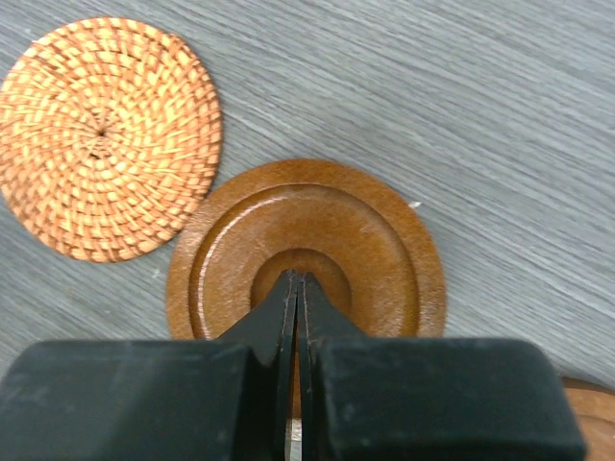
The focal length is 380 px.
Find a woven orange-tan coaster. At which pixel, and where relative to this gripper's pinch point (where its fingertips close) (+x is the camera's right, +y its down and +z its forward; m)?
(106, 134), offset (-0.082, -0.061, 0.011)

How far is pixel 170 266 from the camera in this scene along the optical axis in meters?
0.156

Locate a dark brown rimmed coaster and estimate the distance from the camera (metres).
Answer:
(317, 230), 0.150 metres

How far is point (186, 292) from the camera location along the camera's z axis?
0.155 meters

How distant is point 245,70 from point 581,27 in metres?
0.134

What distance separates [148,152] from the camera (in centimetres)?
15.8

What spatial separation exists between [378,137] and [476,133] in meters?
0.038

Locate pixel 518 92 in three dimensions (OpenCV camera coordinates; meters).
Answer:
(0.085, -0.056, 0.147)

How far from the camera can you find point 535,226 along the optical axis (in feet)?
0.479

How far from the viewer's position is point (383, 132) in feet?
0.501

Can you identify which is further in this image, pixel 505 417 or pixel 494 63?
pixel 494 63

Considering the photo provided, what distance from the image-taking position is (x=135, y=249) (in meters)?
0.158

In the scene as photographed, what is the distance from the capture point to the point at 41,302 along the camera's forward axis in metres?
0.169

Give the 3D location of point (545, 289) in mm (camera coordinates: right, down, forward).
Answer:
(94, 21, 145)

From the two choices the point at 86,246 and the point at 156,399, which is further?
the point at 86,246

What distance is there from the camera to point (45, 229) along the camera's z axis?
164 mm

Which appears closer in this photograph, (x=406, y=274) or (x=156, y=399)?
(x=156, y=399)

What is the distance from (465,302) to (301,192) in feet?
0.256

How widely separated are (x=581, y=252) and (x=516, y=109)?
0.061m
